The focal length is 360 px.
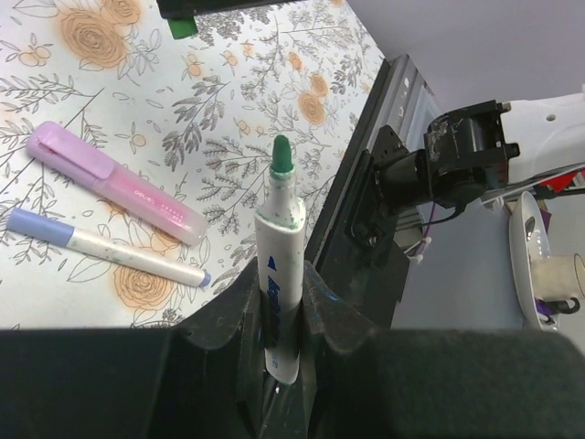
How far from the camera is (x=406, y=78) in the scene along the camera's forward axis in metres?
0.585

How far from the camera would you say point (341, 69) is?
0.456 metres

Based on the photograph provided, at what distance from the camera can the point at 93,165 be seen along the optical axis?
21.2cm

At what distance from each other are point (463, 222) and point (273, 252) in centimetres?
59.3

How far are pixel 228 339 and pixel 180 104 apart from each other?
257mm

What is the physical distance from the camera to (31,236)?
0.195 m

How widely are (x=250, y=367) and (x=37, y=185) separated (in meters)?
0.193

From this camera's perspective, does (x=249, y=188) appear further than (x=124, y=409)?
Yes

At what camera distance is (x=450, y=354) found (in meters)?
0.032

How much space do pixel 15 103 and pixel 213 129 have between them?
0.135 metres

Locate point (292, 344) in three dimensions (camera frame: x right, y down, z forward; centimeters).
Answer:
(0.2, 4.0, 11.7)

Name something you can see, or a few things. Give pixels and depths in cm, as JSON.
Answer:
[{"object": "white pen", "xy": [279, 233], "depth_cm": 8.6}]

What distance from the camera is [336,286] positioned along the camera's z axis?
1.165 ft

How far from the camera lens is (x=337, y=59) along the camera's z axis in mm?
457

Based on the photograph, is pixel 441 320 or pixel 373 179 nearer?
pixel 373 179

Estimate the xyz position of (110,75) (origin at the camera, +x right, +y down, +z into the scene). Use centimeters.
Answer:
(-12.3, -10.4, 25.0)

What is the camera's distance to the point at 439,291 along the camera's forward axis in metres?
0.490

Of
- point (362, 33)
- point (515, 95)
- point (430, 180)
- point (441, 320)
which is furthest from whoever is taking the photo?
point (515, 95)
